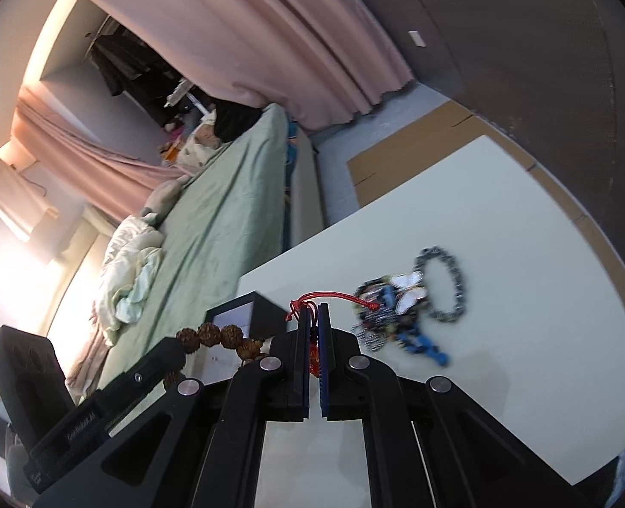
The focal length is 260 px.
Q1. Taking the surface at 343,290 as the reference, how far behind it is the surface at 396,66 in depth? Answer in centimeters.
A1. Approx. 93.4cm.

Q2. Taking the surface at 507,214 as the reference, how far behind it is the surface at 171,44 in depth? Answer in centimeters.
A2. Approx. 76.4cm.

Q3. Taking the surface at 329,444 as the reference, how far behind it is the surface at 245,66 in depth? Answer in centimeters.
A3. Approx. 101.7cm.

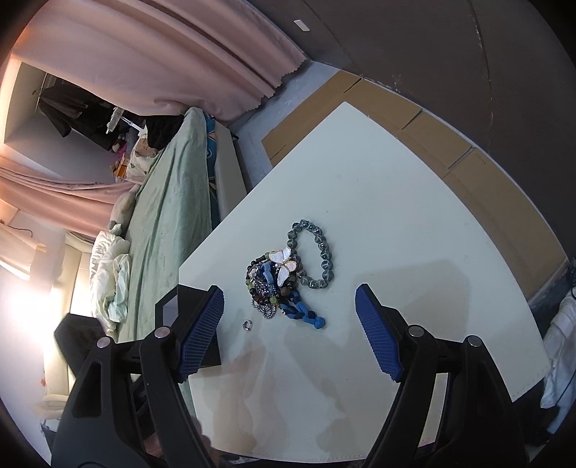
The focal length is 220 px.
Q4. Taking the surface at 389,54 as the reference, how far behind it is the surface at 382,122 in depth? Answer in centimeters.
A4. Approx. 23.6cm.

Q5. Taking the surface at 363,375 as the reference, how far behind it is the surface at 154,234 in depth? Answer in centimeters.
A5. Approx. 53.2cm.

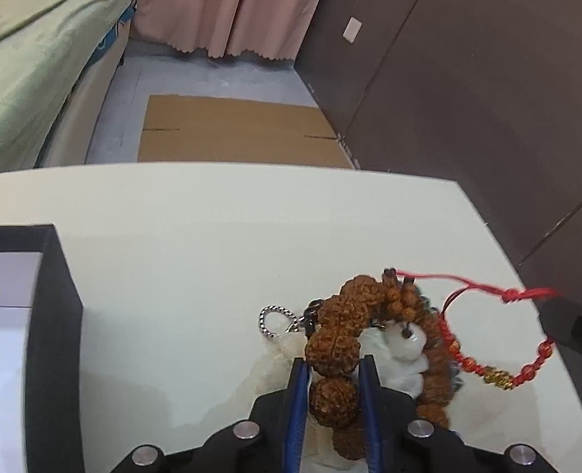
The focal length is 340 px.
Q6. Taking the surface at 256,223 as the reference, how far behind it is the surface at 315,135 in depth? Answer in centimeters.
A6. Approx. 98.7cm.

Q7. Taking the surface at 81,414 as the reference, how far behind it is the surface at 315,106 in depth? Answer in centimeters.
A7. Approx. 124.7cm.

